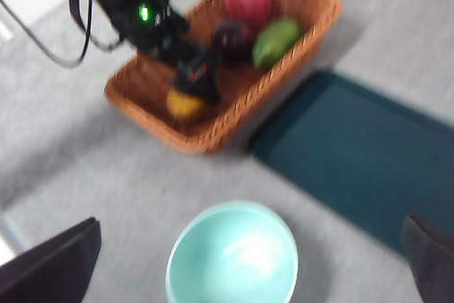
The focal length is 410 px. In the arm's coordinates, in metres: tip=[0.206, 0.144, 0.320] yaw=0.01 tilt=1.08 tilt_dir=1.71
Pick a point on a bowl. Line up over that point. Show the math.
Bowl: pixel (231, 271)
Where the gripper would land: below the image
Offset right in the image ≈ -0.090 m
Offset up in the image ≈ 0.105 m
Image right, in the arm's axes = (cos(yaw), sin(yaw)) = (cos(0.01), sin(0.01)) = (1.000, 0.010)
Image up, in the arm's axes = (-sin(yaw), cos(yaw)) = (-0.010, 1.000)
Move = offset right × image right + offset up × image up = -0.090 × (1.000, 0.010) + 0.105 × (-0.010, 1.000) = (-0.091, 0.104) m
Target = tip + move = (0.206, 0.144) + (-0.091, 0.104) = (0.115, 0.248) m
Length of the move = √((-0.091)² + 0.104²) = 0.138 m
Already lined up (within 0.02 m)? 0.138 ≥ 0.02, so no
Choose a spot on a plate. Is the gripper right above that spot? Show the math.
Plate: pixel (382, 164)
Where the gripper would land: below the image
Offset right in the image ≈ 0.079 m
Offset up in the image ≈ 0.207 m
Image right, in the arm's axes = (cos(yaw), sin(yaw)) = (cos(0.01), sin(0.01)) = (1.000, 0.010)
Image up, in the arm's axes = (-sin(yaw), cos(yaw)) = (-0.010, 1.000)
Move = offset right × image right + offset up × image up = 0.079 × (1.000, 0.010) + 0.207 × (-0.010, 1.000) = (0.077, 0.208) m
Target = tip + move = (0.206, 0.144) + (0.077, 0.208) = (0.283, 0.352) m
Length of the move = √(0.077² + 0.208²) = 0.222 m
Lined up (within 0.02 m)? 0.222 ≥ 0.02, so no
